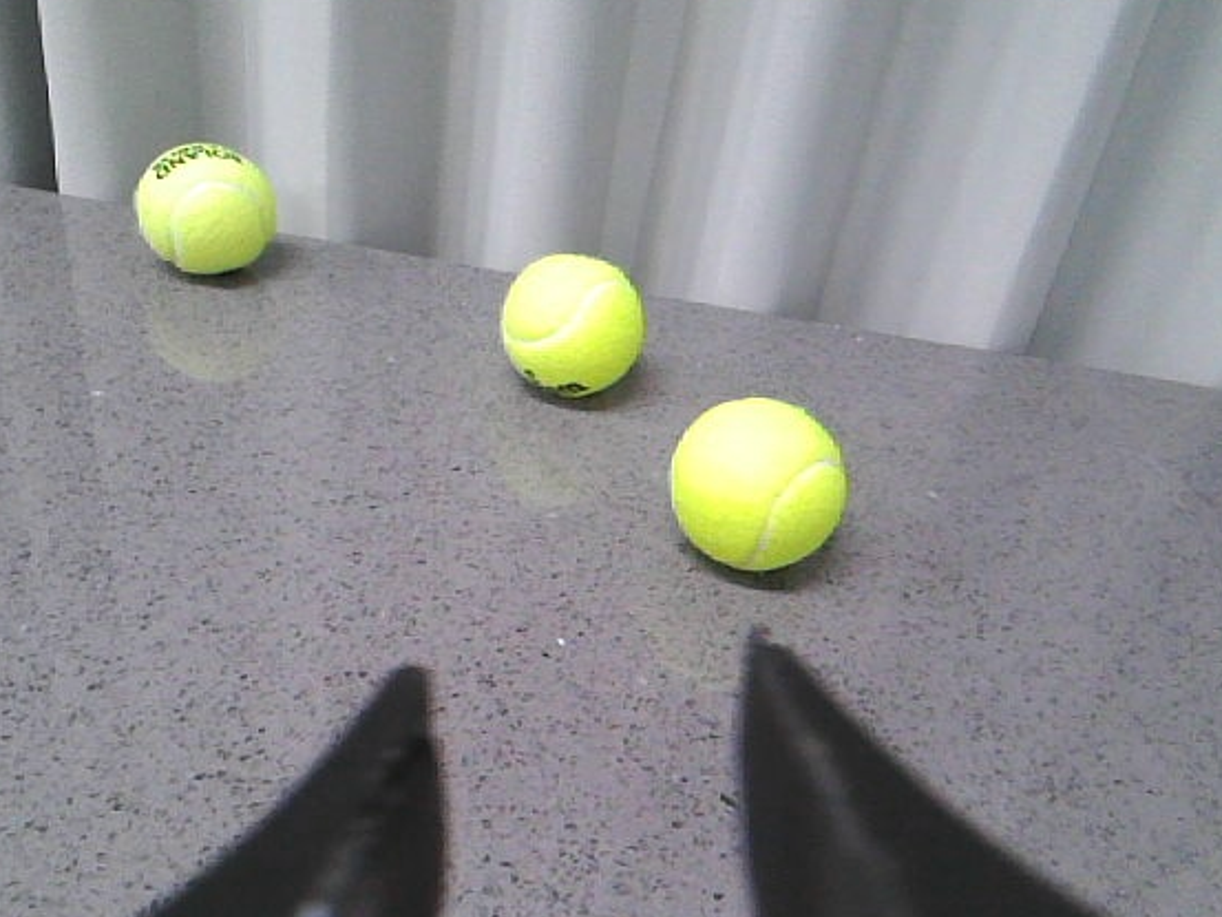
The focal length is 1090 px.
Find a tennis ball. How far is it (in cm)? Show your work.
Location: (206, 202)
Opposite edges: (205, 144), (205, 272)
Span in the image = 272 − 144 = 128 px
Physical span ≈ 6.4 cm
Distance from the camera = focal length × physical span ÷ span in the image = 1090 × 6.4 ÷ 128 = 54.5 cm
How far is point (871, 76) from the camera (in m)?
0.59
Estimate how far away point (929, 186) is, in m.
0.63
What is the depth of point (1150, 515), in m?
0.50
